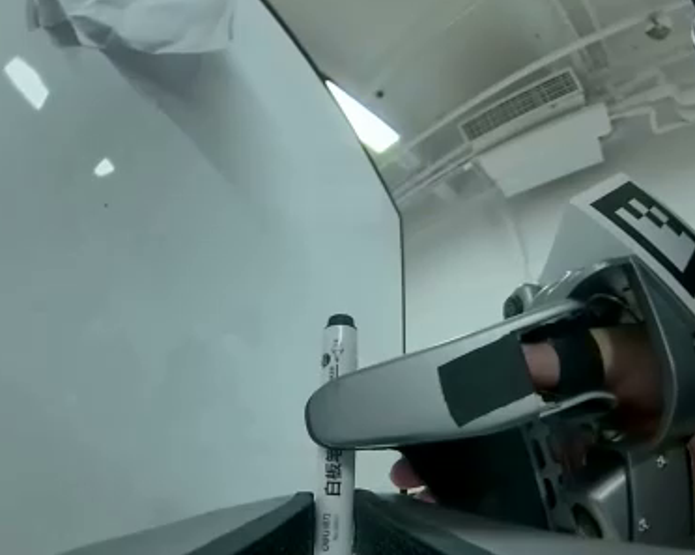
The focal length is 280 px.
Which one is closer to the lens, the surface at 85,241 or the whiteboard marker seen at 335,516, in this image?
the whiteboard marker seen at 335,516

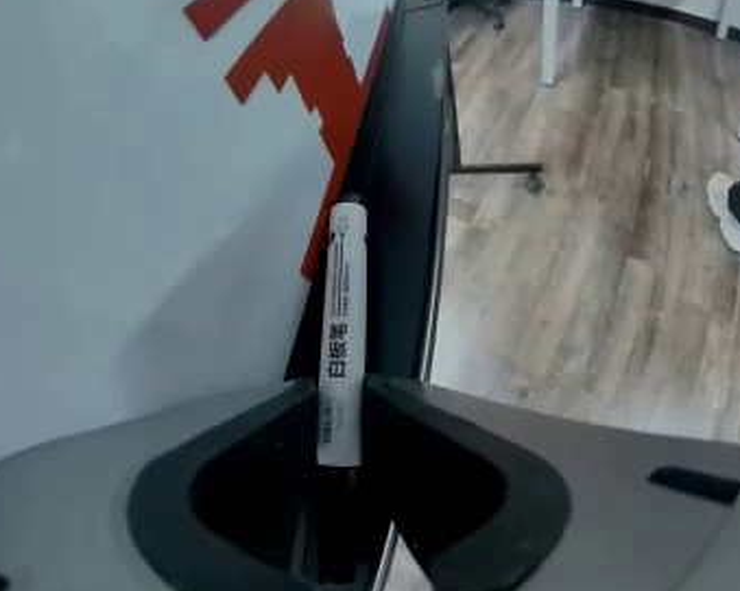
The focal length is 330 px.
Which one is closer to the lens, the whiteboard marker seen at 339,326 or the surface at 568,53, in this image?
the whiteboard marker seen at 339,326

